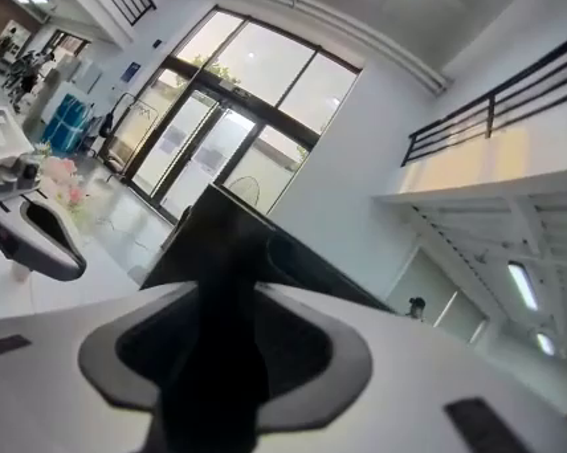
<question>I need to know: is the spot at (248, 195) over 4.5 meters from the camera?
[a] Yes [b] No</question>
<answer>[b] No</answer>
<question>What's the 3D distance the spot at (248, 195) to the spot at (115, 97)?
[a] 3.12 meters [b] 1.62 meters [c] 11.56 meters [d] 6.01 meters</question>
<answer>[a] 3.12 meters</answer>
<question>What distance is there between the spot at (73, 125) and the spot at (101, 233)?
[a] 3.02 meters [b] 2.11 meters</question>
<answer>[b] 2.11 meters</answer>
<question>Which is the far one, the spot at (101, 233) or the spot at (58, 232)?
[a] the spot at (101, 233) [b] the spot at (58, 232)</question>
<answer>[a] the spot at (101, 233)</answer>
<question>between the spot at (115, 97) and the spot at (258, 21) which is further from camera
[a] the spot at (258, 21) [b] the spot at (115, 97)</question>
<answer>[a] the spot at (258, 21)</answer>
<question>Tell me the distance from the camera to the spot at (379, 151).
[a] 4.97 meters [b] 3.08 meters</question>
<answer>[b] 3.08 meters</answer>
